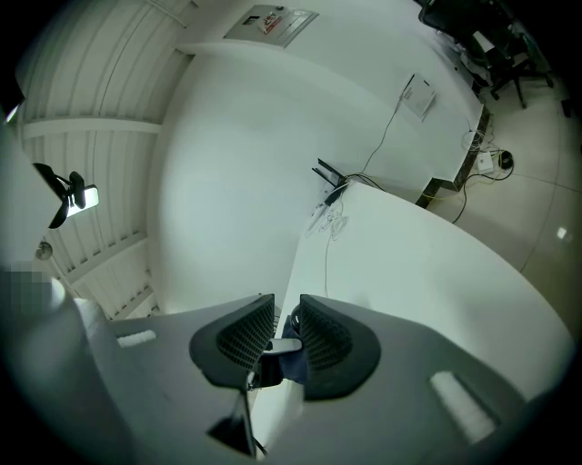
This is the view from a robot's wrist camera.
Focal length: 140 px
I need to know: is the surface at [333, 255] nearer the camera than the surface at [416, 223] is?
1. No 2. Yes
1
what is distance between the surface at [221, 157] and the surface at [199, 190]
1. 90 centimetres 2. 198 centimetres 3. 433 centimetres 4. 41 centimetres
4
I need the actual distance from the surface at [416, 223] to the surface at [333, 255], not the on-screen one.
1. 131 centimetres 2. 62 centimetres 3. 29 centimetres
3
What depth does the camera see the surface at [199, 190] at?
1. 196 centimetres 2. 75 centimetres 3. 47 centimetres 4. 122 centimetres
4
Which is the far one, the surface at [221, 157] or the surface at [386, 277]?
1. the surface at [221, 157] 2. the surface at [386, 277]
1
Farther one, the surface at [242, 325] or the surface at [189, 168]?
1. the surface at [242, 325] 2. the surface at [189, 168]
2
